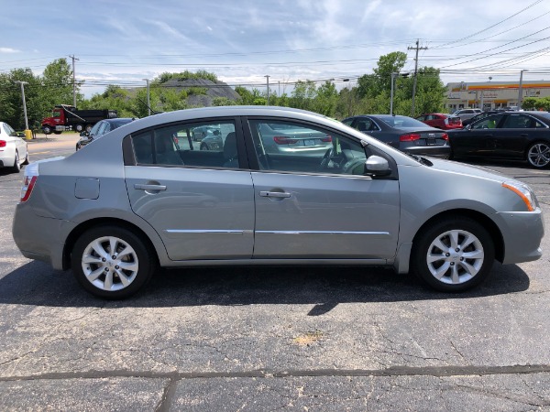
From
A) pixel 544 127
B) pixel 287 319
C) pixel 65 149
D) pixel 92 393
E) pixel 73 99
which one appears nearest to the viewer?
pixel 92 393

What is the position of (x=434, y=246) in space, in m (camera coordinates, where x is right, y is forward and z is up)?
(1.38, 3.93, -0.35)

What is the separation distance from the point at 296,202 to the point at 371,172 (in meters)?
0.68

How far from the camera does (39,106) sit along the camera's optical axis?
3938 cm

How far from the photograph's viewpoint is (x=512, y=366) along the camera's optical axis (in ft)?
9.55

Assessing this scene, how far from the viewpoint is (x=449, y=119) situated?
25125 millimetres

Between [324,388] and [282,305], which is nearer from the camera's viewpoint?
[324,388]

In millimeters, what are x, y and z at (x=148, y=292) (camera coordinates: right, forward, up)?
(-1158, 4191, -796)

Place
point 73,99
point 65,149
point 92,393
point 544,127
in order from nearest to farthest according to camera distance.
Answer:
point 92,393 < point 544,127 < point 65,149 < point 73,99

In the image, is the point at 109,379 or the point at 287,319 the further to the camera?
the point at 287,319

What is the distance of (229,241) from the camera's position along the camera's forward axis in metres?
3.87

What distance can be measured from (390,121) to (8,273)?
29.8ft

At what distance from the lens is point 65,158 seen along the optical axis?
4023mm

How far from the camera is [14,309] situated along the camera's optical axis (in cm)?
385

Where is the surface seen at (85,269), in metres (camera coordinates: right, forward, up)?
(-1.62, 3.90, -0.55)

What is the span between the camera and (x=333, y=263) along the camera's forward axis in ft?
13.0

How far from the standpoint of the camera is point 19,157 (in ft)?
43.7

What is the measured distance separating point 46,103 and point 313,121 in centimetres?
4281

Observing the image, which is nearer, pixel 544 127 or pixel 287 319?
pixel 287 319

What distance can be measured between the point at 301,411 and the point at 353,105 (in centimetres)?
6145

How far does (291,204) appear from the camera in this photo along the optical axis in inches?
149

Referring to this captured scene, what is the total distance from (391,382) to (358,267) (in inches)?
79.1

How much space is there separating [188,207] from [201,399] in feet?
5.41
